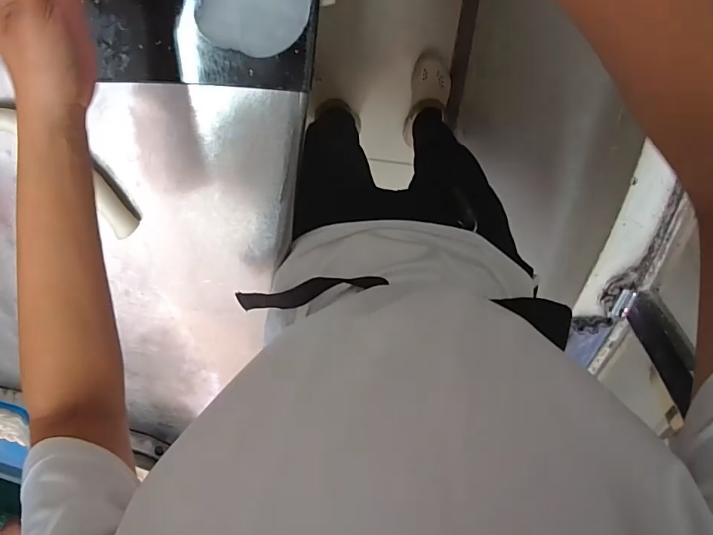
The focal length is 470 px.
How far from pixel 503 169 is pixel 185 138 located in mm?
739

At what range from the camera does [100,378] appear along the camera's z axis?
11.57 inches

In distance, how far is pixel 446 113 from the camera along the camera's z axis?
123.0cm

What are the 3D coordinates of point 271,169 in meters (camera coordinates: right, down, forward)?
(-0.091, -0.106, 0.487)

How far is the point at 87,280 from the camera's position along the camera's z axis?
0.895ft

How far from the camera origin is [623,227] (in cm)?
60.2

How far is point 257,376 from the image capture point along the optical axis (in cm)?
29.1

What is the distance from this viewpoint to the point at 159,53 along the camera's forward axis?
0.367 meters

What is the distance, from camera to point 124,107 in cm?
40.6

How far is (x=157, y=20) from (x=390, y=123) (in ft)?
3.326

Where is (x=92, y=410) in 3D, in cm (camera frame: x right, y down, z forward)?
(-18.4, 11.0, 28.4)

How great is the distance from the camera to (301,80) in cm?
40.5

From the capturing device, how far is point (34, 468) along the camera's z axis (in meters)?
0.245

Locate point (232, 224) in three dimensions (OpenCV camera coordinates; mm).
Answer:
(-142, -49, 515)
